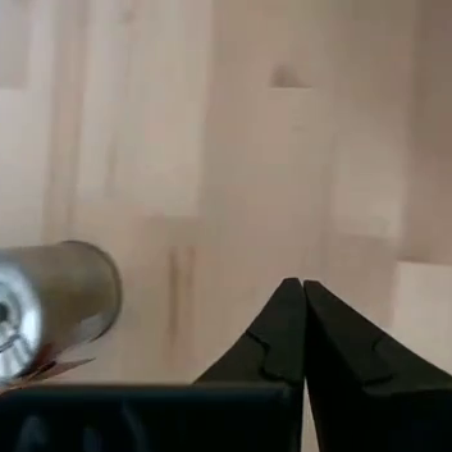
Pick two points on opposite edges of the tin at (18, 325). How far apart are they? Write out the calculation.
Physical size: about 6.8 cm
Endpoints: (11, 249), (24, 375)
Apparent size = sqrt((24 - 11)^2 + (375 - 249)^2) = 127 px
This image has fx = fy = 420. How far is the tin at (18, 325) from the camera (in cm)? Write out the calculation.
Distance = focal length * physical size / apparent size = 420 * 6.8 / 127 = 22.5 cm
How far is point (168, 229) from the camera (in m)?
0.30
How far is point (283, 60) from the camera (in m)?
0.29
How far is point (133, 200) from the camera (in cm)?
30.4
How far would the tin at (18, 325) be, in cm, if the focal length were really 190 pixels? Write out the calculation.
Distance = focal length * physical size / apparent size = 190 * 6.8 / 127 = 10.2 cm
